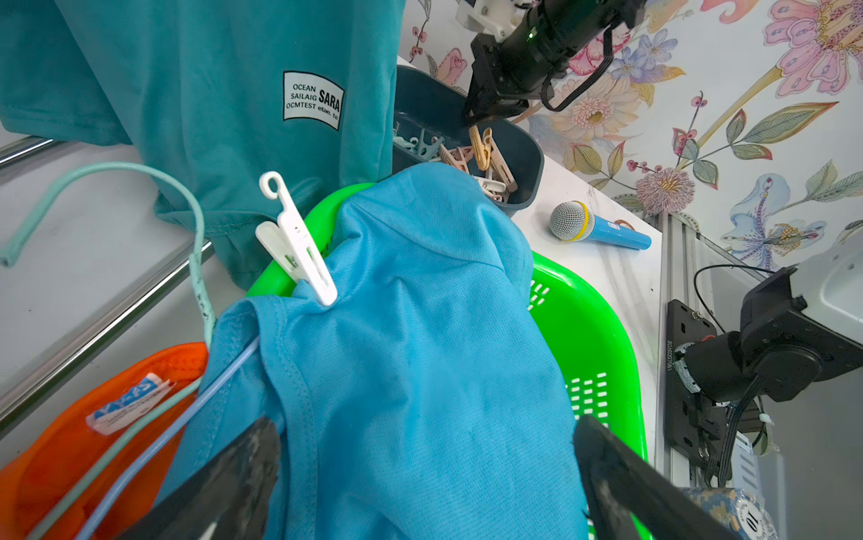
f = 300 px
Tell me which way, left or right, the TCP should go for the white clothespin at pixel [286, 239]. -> left
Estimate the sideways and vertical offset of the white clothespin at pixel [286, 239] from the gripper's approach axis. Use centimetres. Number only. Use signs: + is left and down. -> [7.8, -2.4]
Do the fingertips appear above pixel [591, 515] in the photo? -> yes
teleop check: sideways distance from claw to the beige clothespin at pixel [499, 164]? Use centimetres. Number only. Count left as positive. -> -9.9
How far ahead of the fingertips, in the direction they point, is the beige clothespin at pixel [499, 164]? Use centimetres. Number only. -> 36.9
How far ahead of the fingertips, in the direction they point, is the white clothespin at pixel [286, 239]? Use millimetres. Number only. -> 92
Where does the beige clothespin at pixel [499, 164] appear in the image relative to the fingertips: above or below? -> above
